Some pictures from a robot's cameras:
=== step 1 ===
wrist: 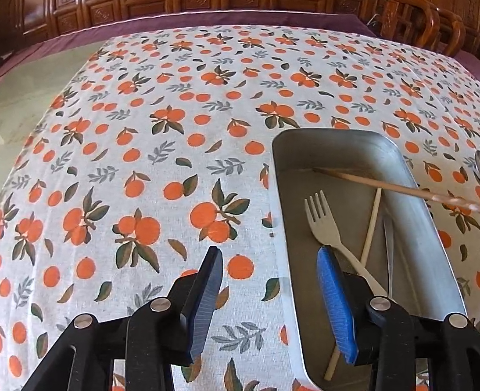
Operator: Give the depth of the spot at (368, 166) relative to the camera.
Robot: 25.6 cm
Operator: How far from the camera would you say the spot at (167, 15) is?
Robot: 95.6 cm
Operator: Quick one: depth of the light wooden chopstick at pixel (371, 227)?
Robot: 22.5 cm
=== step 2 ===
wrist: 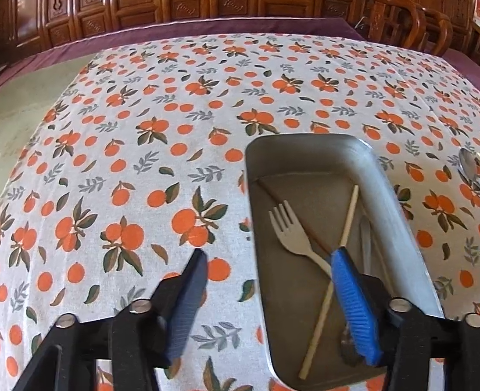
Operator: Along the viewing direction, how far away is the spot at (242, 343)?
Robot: 18.2 cm
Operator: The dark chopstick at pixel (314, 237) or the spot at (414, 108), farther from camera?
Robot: the spot at (414, 108)
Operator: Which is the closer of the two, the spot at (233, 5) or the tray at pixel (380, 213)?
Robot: the tray at pixel (380, 213)
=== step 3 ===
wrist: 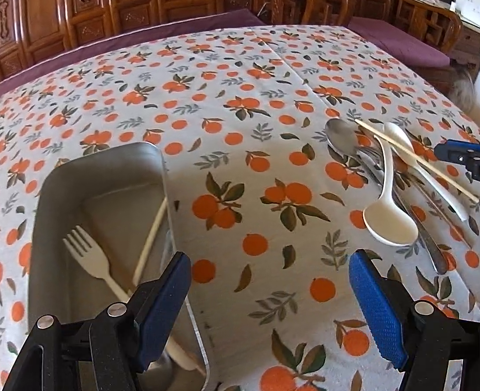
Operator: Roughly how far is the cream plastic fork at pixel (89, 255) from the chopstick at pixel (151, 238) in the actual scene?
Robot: 5.9 cm
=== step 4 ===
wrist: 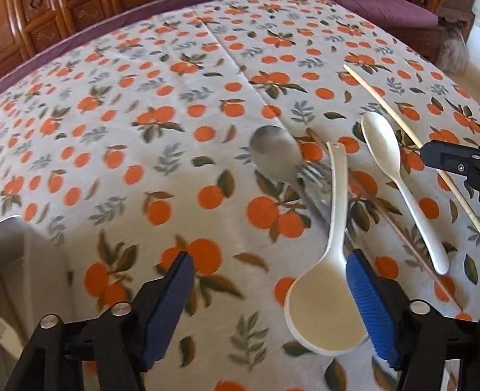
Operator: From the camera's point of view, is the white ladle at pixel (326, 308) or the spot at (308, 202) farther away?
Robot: the spot at (308, 202)
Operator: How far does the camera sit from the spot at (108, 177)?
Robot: 23.3 cm
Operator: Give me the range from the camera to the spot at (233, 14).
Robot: 42.2 cm
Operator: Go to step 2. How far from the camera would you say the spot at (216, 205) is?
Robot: 26.2 cm
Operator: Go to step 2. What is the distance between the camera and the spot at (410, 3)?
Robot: 56.5 cm
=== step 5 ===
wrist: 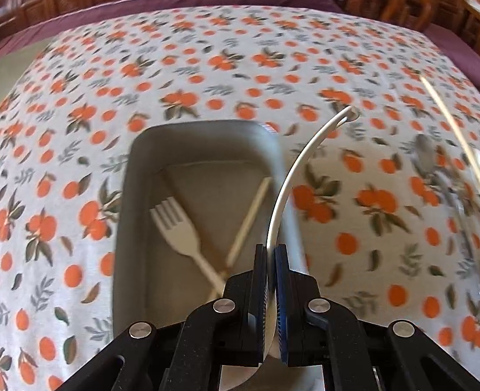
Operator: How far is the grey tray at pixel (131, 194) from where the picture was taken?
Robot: 20.0 cm
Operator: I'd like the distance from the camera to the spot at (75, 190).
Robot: 24.6 cm
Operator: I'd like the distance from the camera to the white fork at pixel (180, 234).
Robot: 21.3 cm
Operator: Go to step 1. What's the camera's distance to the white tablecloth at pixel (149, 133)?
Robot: 31.0 cm
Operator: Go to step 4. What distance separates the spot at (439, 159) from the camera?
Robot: 15.2 cm
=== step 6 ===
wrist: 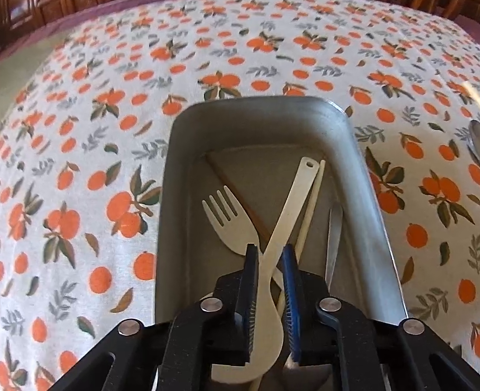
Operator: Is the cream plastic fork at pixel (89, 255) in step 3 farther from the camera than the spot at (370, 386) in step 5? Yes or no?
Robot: yes
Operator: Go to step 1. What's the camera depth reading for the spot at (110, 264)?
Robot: 21.1 cm
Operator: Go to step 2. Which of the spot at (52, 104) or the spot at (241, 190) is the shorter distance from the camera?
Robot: the spot at (241, 190)
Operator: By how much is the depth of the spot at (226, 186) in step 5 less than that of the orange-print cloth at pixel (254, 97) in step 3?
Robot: 11.4 cm
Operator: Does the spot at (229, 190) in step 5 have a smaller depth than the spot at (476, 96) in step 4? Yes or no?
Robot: yes
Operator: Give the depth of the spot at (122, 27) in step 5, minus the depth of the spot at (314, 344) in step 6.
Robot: 39.3 cm
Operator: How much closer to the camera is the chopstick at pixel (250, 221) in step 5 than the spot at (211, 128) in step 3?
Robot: 9.2 cm
